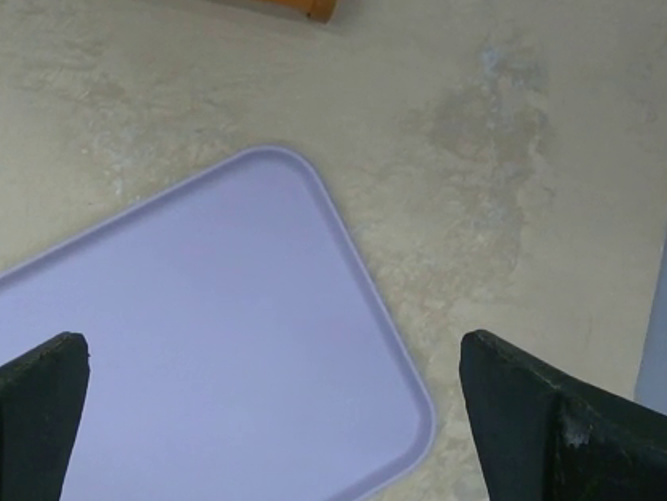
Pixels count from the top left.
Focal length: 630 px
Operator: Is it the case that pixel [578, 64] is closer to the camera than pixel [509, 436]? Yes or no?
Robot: no
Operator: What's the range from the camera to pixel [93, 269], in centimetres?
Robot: 35.7 centimeters
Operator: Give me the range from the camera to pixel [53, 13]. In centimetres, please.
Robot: 35.5 centimeters
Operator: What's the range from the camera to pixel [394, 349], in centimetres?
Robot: 39.8 centimeters
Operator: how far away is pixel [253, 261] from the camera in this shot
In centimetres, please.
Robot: 38.0 centimeters
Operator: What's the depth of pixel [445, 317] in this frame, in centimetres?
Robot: 41.2 centimeters
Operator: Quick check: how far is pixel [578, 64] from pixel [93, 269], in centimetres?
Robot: 34.1 centimeters
